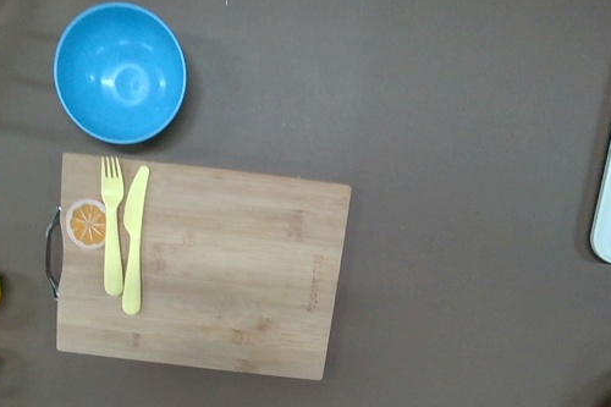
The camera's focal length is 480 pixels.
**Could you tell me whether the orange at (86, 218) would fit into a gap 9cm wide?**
Yes

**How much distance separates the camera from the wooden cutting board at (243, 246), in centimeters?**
Roughly 55.1cm.

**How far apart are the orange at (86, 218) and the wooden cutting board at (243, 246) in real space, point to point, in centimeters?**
Roughly 18.2cm in a straight line.

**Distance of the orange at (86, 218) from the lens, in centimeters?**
Maybe 53.7cm.

